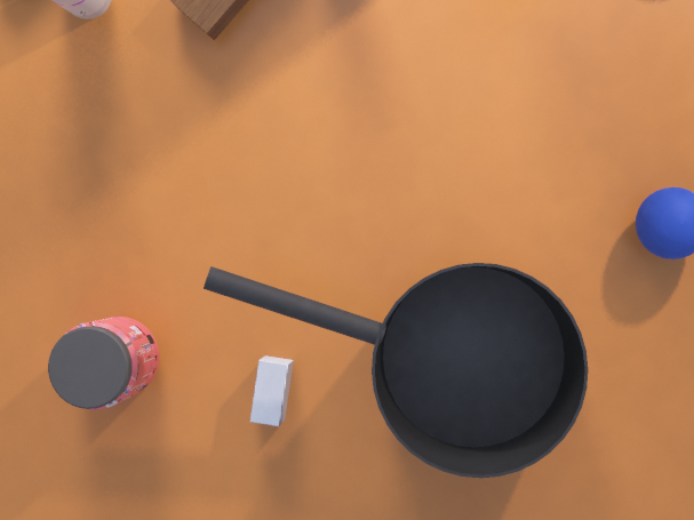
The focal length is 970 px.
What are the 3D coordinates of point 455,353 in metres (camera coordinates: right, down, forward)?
(0.113, 0.098, 1.009)

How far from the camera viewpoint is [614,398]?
1.001m

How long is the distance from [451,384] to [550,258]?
0.167 metres

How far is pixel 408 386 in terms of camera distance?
39.91 inches

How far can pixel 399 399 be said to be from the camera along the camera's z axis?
3.328 feet

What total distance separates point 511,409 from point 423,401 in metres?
0.092

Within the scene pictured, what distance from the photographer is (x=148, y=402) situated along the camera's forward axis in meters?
1.040

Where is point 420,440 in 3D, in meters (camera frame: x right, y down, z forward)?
(0.073, 0.179, 0.963)

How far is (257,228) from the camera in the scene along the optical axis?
3.375ft

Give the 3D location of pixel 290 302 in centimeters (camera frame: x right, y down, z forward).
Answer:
(-5.2, 3.9, 89.5)

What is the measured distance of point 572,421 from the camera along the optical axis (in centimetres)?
89.1

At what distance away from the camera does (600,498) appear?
1.003m

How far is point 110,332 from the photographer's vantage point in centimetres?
94.4

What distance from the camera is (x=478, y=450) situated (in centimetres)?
99.2
